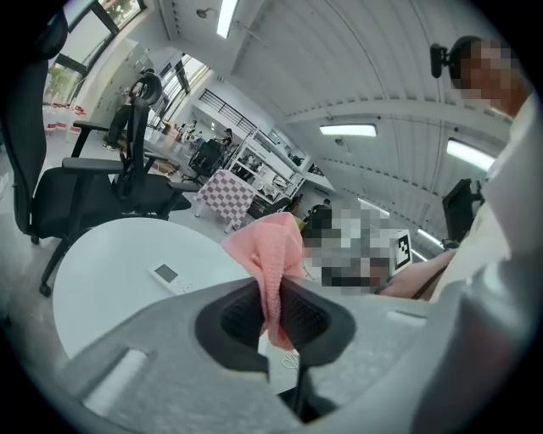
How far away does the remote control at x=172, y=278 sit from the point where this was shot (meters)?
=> Maybe 0.242 meters.
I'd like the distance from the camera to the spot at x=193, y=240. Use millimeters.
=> Somewhere near 399 millimeters.
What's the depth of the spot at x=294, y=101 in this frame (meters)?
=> That's 2.399 meters.
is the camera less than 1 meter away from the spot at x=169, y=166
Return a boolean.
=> False
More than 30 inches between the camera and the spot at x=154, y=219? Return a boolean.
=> False
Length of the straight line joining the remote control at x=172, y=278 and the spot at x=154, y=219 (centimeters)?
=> I'd say 21.5 centimeters.
